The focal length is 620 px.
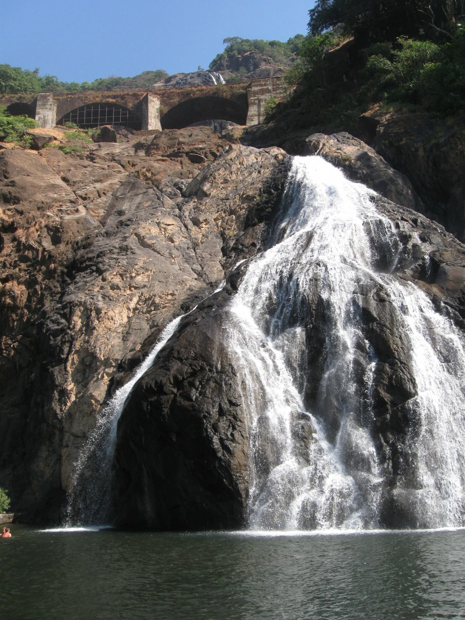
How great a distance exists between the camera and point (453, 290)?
18.0 m

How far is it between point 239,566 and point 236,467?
424cm

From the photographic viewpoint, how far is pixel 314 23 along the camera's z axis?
40375mm

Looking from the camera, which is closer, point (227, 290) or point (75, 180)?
point (227, 290)

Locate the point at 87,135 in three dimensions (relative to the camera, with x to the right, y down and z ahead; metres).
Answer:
(-9.77, -11.83, 42.00)

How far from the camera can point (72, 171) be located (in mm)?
30156

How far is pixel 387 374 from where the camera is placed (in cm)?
1563

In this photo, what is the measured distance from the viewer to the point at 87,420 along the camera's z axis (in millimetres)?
18938

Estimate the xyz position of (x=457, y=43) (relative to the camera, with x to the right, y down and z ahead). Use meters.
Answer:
(10.99, -13.02, 30.41)

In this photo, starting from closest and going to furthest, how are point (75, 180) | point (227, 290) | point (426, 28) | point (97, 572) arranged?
point (97, 572)
point (227, 290)
point (75, 180)
point (426, 28)

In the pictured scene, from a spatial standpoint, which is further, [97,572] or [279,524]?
[279,524]

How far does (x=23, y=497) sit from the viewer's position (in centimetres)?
2009

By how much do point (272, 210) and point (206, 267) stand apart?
427 centimetres

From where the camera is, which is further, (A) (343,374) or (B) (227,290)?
(B) (227,290)

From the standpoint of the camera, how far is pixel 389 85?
3372 centimetres

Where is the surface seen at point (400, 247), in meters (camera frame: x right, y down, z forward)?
(5.44, -2.01, 20.06)

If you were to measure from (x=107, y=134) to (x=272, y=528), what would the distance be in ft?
108

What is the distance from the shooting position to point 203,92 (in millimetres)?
47625

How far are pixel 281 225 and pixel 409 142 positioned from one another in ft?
27.7

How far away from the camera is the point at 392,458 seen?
1484cm

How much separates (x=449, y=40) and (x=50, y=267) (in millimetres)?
25750

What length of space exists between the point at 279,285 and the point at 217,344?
4.03 meters

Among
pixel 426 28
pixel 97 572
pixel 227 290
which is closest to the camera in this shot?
pixel 97 572
